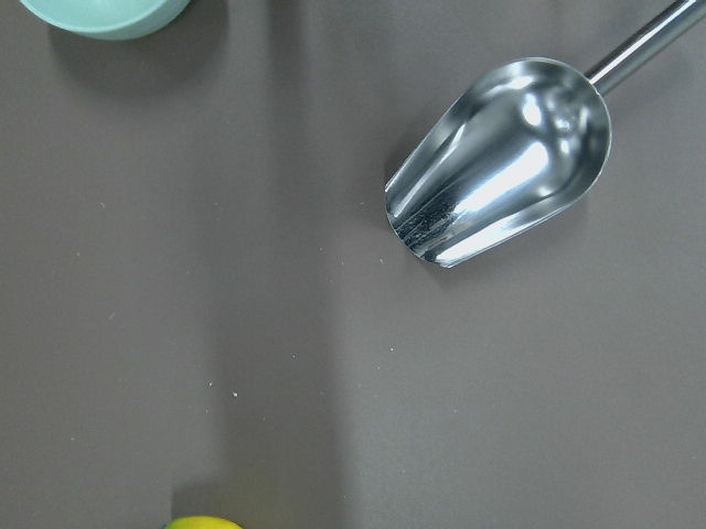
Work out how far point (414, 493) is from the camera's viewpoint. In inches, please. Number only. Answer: 14.2
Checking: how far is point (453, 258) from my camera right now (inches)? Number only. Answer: 13.6
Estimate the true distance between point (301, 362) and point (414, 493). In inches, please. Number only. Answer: 4.8
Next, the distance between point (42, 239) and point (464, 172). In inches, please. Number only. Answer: 12.2
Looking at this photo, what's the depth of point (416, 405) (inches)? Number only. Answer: 14.2
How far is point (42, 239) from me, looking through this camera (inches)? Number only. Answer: 14.9
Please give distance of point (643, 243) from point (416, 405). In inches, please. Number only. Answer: 7.5
